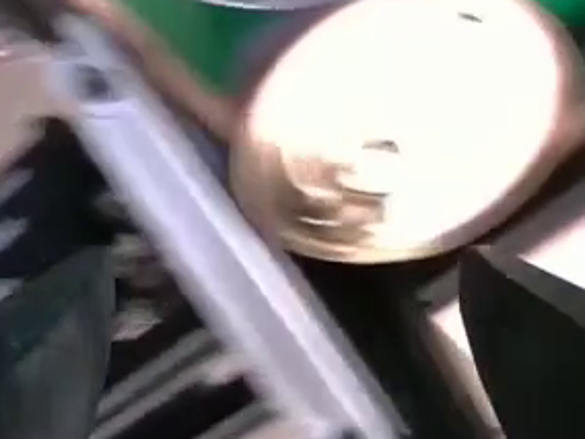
Is it the case that pixel (293,250) lies farther from the camera than pixel (534,435)? Answer: Yes.
Is it the case that pixel (69,433) lies farther from the camera than pixel (361,190)? Answer: No.
Camera distance of pixel (268,363) (mm)? Answer: 181 mm.
Report the depth value at pixel (270,56). (in mm) Answer: 163 mm.
From this vantage point, how far off is pixel (437,394) (mm)? Answer: 183 mm.
How far is it from pixel (268,363) over to pixel (437,394) (mm)? Answer: 45 mm.
